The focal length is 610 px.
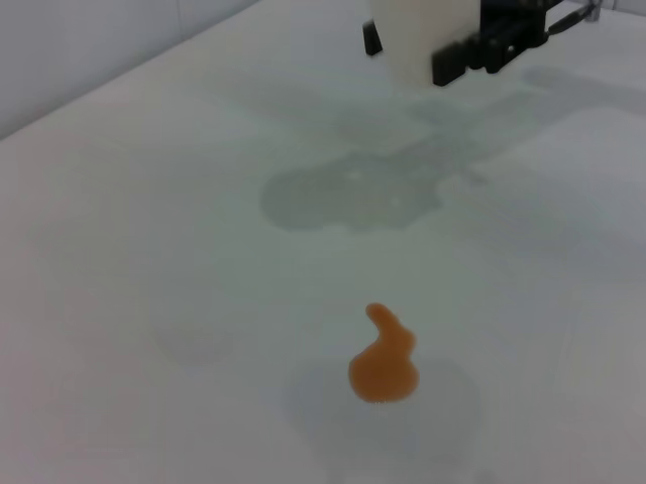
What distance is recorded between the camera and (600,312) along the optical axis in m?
0.390

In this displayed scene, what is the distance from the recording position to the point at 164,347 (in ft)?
1.151

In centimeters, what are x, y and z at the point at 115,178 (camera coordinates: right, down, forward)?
(-15.4, -5.0, 47.4)

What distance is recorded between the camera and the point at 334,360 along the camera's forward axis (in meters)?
0.350

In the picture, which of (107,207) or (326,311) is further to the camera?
(107,207)

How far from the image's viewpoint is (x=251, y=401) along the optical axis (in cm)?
32.6

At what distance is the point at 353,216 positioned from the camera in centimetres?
45.3

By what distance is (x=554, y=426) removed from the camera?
1.064 feet

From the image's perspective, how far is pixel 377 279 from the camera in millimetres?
402

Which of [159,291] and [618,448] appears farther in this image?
[159,291]

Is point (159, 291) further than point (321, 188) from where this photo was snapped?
No

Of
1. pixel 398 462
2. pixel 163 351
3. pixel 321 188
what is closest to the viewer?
pixel 398 462

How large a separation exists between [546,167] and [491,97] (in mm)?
127

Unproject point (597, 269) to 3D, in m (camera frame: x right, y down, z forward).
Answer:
(0.190, 0.017, 0.421)

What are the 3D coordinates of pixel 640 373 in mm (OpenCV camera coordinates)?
(184, 74, 353)

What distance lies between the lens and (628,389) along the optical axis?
1.131 feet

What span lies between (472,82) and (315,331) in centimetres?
38.3

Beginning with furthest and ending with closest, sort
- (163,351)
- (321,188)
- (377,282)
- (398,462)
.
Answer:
(321,188) > (377,282) > (163,351) > (398,462)

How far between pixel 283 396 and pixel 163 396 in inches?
2.48

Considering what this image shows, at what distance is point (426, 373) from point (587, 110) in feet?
1.246

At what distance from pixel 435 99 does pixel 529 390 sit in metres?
0.343

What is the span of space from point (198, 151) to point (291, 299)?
0.609ft

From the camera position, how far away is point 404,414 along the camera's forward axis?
0.324 metres
